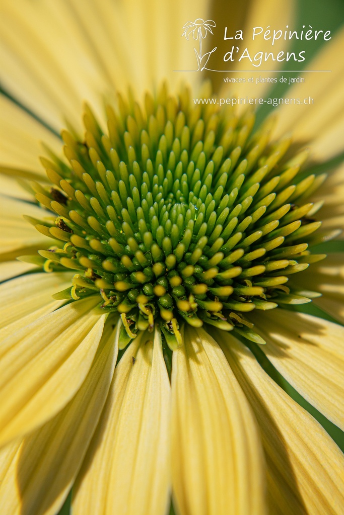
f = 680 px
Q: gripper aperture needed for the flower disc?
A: Close to 32mm.
